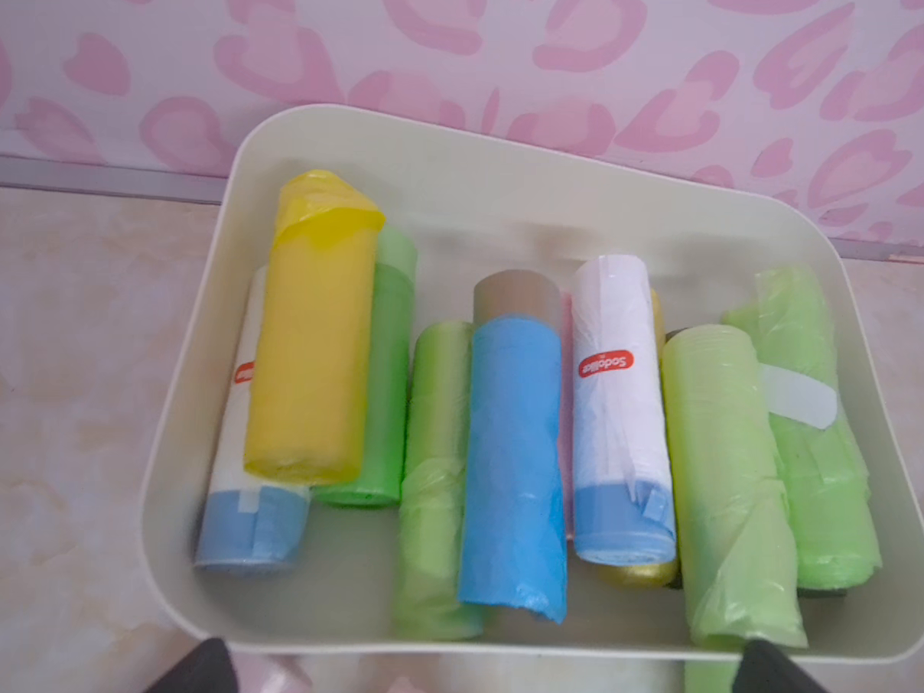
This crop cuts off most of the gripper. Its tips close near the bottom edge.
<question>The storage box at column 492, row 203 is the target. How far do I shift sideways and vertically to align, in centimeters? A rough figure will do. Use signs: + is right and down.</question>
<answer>1, -3</answer>
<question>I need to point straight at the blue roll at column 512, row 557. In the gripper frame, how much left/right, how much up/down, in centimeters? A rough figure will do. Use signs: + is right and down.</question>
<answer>1, 6</answer>
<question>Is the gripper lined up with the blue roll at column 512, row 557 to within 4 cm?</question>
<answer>no</answer>
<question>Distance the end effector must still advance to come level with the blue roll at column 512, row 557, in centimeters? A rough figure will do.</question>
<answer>9</answer>
